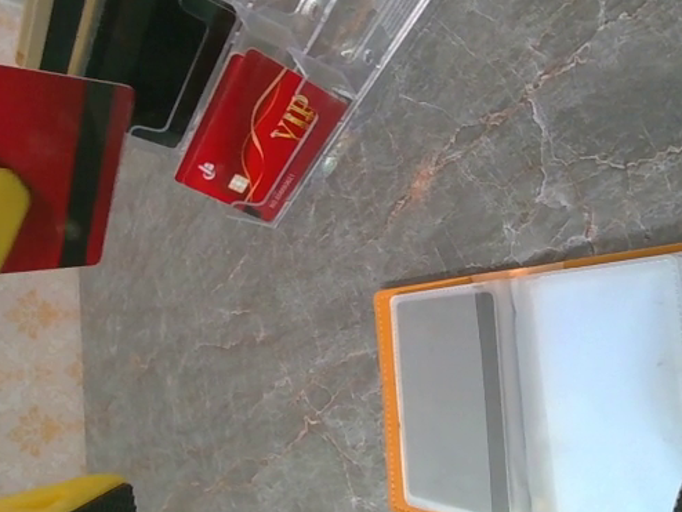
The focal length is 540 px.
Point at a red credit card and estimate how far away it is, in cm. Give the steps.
Position in the image: (47, 127)
Edges: (18, 270), (49, 73)
Size in the image = √((49 - 18)² + (270 - 73)²) = 199 px
True size ≈ 7.6 cm
Distance = focal length · true size / size in the image = 540 · 7.6 / 199 = 20.6 cm
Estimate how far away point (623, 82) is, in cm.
17.9
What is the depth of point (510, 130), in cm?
21.0
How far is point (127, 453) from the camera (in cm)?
52.0
